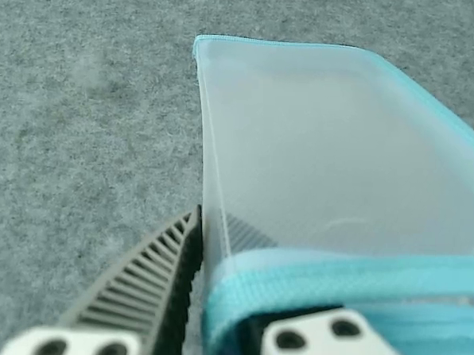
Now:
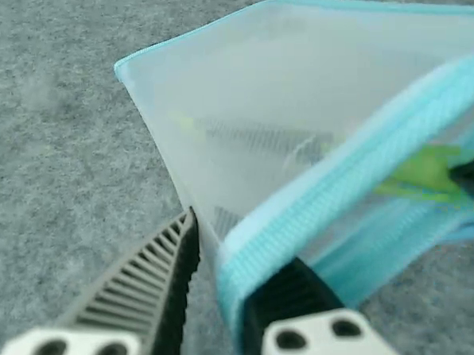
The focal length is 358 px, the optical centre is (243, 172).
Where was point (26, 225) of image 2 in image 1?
[69, 198]
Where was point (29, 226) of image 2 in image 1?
[72, 200]
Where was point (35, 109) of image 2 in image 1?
[82, 85]
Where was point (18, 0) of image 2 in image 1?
out of view
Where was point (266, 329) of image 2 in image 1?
on the gripper
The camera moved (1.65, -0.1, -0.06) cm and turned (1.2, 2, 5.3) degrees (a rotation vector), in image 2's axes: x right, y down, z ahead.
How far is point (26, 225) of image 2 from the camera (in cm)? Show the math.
Same point in image 1: (69, 198)
Lens distortion: small
With the camera's turn undone = (69, 198) rotated by (-1.2, -2, -5.3) degrees = (56, 223)
Disparity in x = 56 - 26 = 30 px
Pixels from centre = 56 - 243 = -187 px
Depth = (focal length * move right - pixels from centre * move ahead) / disparity = (358 * 1.65 - (-187) * (-0.06)) / 30 = (590.7 - 11.22) / 30 = 579.48 / 30 = 19.3 cm
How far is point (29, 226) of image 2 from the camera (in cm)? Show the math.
Same point in image 1: (72, 200)
Lens distortion: small
With the camera's turn undone = (72, 200) rotated by (-1.2, -2, -5.3) degrees = (60, 225)
Disparity in x = 60 - 29 = 31 px
Pixels from centre = 60 - 243 = -183 px
Depth = (focal length * move right - pixels from centre * move ahead) / disparity = (358 * 1.65 - (-183) * (-0.06)) / 31 = (590.7 - 10.98) / 31 = 579.72 / 31 = 18.7 cm
